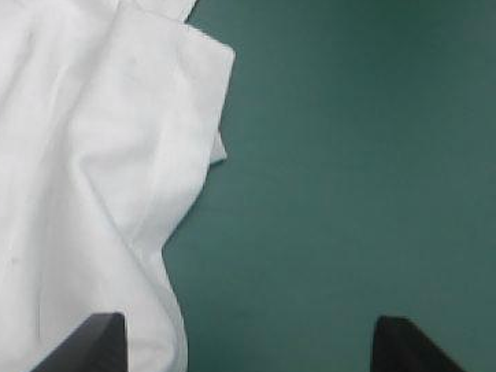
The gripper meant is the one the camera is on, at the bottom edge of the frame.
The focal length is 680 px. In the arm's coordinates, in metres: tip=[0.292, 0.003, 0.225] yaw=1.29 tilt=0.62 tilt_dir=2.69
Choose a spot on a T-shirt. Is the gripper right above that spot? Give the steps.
T-shirt: pixel (14, 92)
Going straight down, the gripper lands at: (197, 359)
Error right in the image ≈ -0.076 m
Error up in the image ≈ 0.102 m
Image right, in the arm's axes = (cos(yaw), sin(yaw)) = (cos(1.29), sin(1.29)) = (0.277, 0.961)
Image up, in the arm's axes = (-sin(yaw), cos(yaw)) = (-0.961, 0.277)
Move = error right × image right + error up × image up = -0.076 × (0.277, 0.961) + 0.102 × (-0.961, 0.277) = (-0.119, -0.045) m
Goal = tip + move = (0.292, 0.003) + (-0.119, -0.045) = (0.173, -0.042) m
Distance to move = √((-0.119)² + (-0.045)²) = 0.127 m
Lined up (within 0.02 m)? 0.127 ≥ 0.02, so no
